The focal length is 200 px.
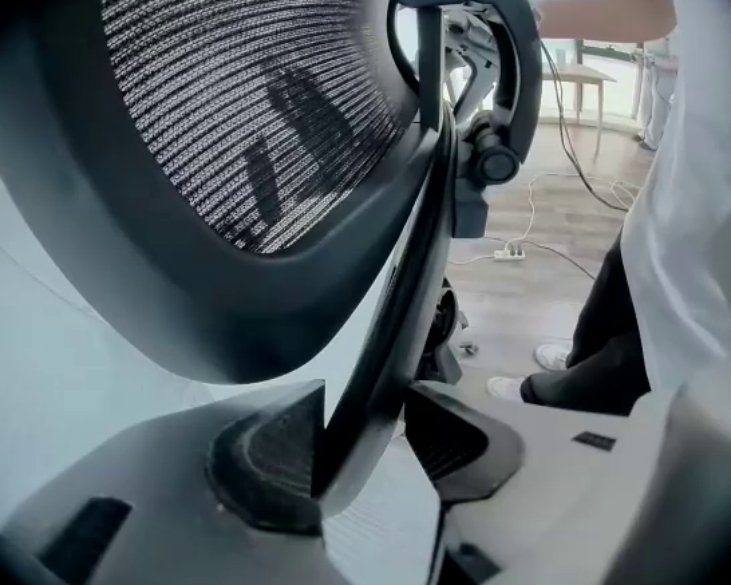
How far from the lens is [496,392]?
815 millimetres

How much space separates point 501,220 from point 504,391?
1.136 m

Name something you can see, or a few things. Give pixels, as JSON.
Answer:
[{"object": "mesh backrest", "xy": [245, 102]}]

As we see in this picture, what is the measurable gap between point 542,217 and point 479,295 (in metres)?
0.787

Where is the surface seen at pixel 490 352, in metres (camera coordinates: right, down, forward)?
(0.648, 0.320, 0.937)

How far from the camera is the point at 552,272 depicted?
36.80 inches

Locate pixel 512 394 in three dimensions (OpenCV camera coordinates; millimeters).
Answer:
(689, 491, 783)

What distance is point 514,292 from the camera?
39.52 inches

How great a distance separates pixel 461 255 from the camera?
1.275 m

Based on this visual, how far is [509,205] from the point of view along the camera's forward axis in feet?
4.142

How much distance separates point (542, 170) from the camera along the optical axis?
4.056 ft

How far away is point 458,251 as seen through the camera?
130.0 cm

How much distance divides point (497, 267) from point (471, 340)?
0.496 meters

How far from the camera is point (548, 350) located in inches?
30.44

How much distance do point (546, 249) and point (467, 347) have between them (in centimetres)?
81.4
